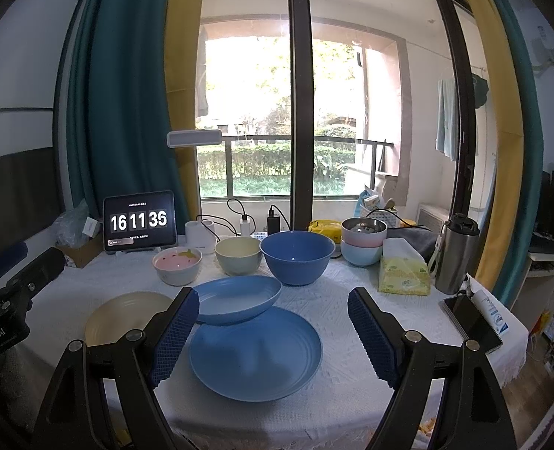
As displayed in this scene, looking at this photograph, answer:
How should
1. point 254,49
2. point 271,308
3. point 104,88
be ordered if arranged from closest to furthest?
point 271,308 → point 104,88 → point 254,49

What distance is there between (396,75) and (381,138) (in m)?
0.77

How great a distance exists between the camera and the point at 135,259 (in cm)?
56.2

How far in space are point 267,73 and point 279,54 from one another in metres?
0.18

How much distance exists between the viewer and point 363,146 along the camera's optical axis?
7.368 feet

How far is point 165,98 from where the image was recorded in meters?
0.53

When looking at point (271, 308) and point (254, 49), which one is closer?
point (271, 308)

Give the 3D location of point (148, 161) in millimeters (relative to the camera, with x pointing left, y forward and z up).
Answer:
(409, 625, 205)

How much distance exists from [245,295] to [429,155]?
8.452 ft

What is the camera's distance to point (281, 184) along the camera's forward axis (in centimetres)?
222.3

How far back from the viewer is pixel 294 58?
63.4 cm

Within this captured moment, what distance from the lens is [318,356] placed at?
0.914ft

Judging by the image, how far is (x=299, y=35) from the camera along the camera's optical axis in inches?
23.64

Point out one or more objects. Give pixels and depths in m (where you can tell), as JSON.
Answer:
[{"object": "counter", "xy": [335, 300], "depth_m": 0.435}, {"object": "blue plate", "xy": [256, 351], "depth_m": 0.307}, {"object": "large blue bowl", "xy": [297, 257]}, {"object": "cream bowl", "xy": [238, 254]}, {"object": "blue oval dish", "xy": [236, 300], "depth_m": 0.441}, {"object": "pink bowl", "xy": [177, 264]}]

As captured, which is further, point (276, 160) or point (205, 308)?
point (276, 160)

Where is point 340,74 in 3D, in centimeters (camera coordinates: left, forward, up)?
(-65.6, 191.5, 154.5)

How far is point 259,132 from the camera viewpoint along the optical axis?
6.669 ft

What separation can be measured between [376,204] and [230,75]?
1432 millimetres
